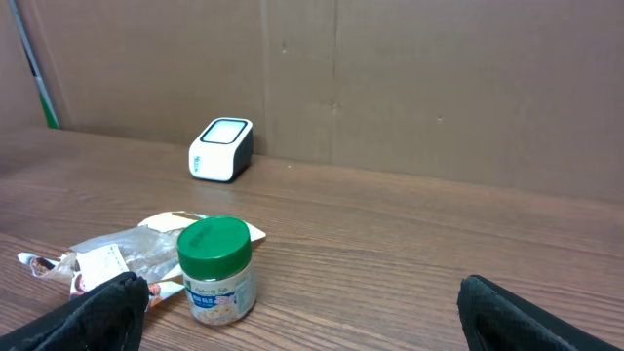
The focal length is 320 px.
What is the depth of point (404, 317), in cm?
31.2
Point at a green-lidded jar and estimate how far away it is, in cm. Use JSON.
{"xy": [215, 253], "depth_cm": 27.1}
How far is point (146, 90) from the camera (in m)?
0.756
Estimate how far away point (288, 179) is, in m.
0.595
